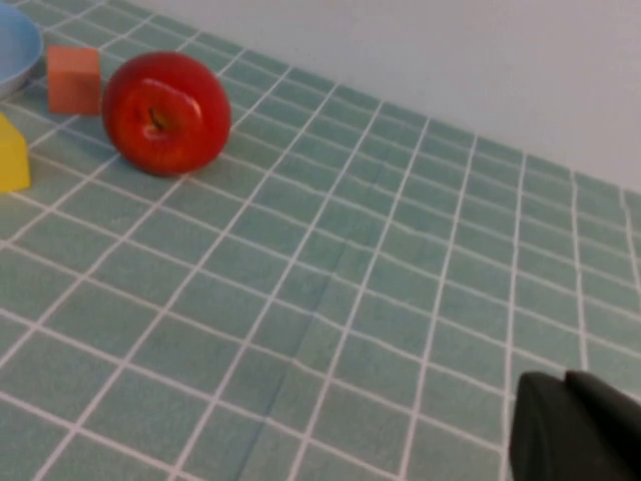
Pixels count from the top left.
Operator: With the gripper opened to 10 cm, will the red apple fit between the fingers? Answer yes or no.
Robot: yes
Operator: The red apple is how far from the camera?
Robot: 38.7 cm
